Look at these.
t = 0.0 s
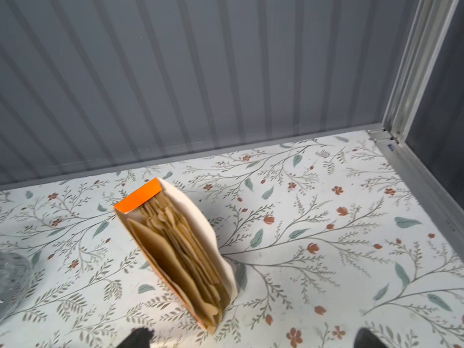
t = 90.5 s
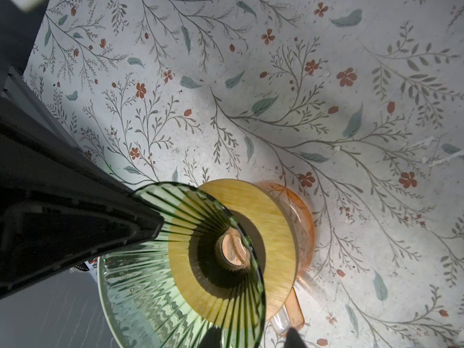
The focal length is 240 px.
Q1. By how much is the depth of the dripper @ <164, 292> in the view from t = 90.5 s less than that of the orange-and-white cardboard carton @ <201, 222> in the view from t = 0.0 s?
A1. 97 mm

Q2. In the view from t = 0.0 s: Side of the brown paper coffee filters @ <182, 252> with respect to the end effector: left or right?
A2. left

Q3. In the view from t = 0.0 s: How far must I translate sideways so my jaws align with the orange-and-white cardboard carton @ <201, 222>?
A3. left by 51 mm

